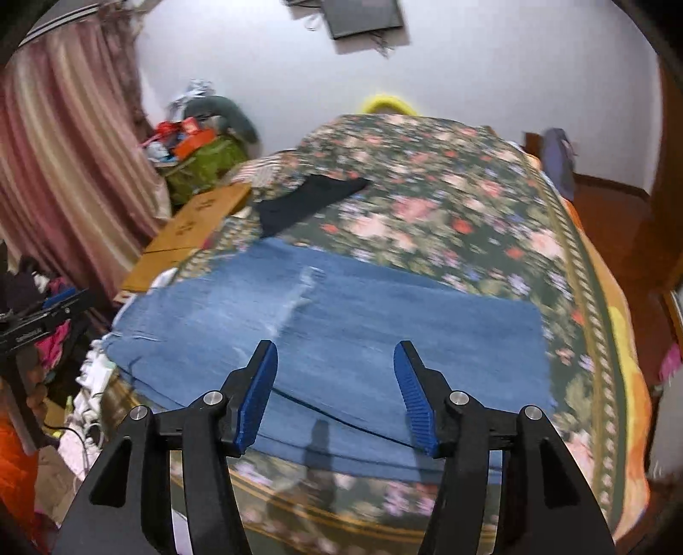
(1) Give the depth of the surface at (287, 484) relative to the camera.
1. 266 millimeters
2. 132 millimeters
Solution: 2
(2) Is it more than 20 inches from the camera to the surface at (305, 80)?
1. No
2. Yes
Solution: 2
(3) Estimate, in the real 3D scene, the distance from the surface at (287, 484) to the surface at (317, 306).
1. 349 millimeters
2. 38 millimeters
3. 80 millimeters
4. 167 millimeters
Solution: 4
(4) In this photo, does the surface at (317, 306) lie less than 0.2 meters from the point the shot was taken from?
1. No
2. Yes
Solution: 1
